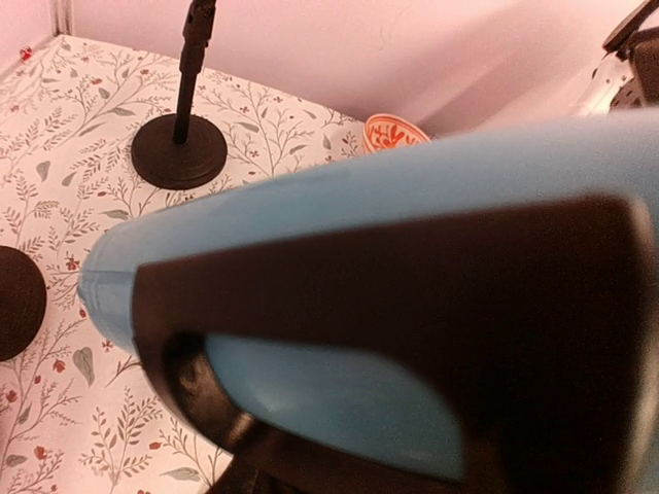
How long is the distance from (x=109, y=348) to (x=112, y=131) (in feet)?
0.865

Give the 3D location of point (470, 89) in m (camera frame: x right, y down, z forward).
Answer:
(0.240, -0.256, 0.515)

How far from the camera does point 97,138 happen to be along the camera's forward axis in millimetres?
348

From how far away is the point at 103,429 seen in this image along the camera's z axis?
0.215 metres

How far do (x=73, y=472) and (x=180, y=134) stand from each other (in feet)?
1.146

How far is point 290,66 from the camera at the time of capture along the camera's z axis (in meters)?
0.518

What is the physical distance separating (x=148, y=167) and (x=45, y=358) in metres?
0.222

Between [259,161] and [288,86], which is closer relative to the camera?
[259,161]

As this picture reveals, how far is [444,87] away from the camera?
520mm

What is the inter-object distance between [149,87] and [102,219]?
0.745ft

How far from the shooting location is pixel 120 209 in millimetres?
317

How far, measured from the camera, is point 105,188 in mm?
322

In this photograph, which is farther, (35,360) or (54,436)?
(35,360)

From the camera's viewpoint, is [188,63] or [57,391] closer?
[57,391]

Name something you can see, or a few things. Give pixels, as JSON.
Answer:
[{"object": "black clip", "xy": [412, 309]}]

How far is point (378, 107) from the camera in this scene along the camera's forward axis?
56.7cm

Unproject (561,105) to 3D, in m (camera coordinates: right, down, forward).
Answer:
(0.420, -0.244, 0.498)

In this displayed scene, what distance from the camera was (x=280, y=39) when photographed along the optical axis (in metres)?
0.480
